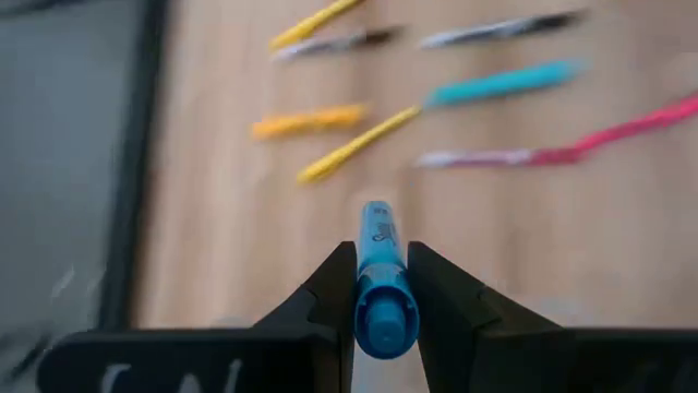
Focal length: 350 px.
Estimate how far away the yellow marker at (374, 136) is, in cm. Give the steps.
Actual span ≈ 14.3 cm
Endpoints: (299, 181), (421, 108)
Span in pixels = √((421 − 299)² + (181 − 108)²) = 142 px
Distance = focal length × actual span ÷ span in pixels = 350 × 14.3 ÷ 142 = 35.2 cm
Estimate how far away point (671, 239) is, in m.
0.273
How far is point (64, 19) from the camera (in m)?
0.535
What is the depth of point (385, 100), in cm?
36.0
